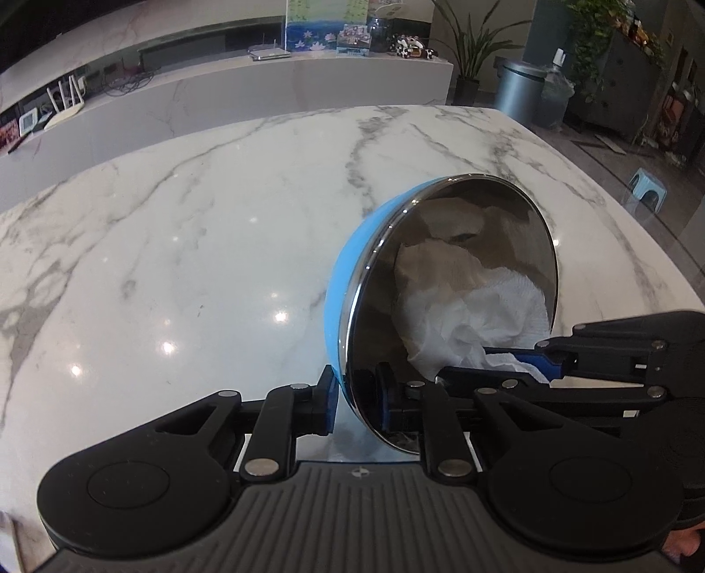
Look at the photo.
Pick the nearer of the surface at (499, 148) and the surface at (325, 74). The surface at (499, 148) is closest.
So how far away from us is the surface at (545, 343) in this picture? Roughly is fine. Its depth is about 0.15 meters.
Where along the depth axis is the surface at (569, 53), counting from the camera? Roughly is fine. About 1.45 meters.
